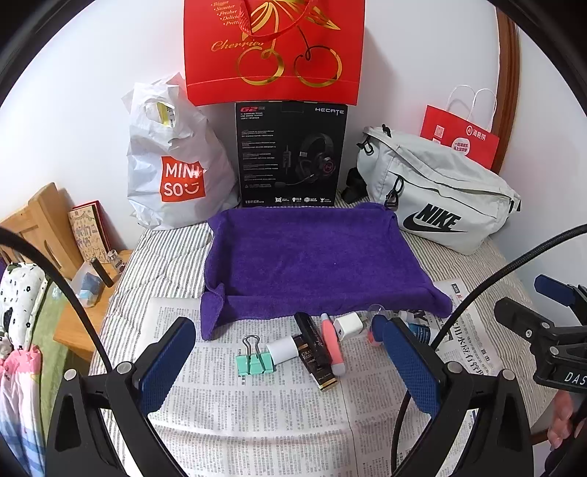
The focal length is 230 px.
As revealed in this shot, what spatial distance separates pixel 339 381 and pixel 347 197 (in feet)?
1.374

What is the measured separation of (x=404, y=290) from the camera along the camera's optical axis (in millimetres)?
290

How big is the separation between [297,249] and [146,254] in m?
0.298

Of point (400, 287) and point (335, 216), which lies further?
point (335, 216)

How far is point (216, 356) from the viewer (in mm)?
255

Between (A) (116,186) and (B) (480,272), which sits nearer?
(B) (480,272)

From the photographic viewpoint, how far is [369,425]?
19.0 cm

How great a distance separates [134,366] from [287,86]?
41.5 cm

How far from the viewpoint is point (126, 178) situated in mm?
488

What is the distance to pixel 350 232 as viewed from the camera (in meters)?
0.431

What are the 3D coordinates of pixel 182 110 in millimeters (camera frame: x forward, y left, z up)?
(256, 160, 216)

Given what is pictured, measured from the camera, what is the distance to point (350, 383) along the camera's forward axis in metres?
0.233

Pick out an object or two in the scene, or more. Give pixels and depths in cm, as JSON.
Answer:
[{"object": "white charger plug", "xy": [348, 327], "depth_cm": 26.4}, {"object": "small white roll", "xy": [282, 349], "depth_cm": 24.3}, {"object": "pink tube", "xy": [332, 349], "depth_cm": 25.7}, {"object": "newspaper", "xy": [257, 415], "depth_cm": 20.3}, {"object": "mint binder clip", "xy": [254, 363], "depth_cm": 23.9}, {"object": "black-and-gold slim box", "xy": [317, 358], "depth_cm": 24.1}]

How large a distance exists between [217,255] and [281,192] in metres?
0.213

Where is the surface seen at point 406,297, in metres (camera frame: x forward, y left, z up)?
(0.290, -0.167, -0.059)

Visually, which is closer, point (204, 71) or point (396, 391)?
point (396, 391)

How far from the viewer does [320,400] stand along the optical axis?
219 millimetres

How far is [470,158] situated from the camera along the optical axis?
40.4cm
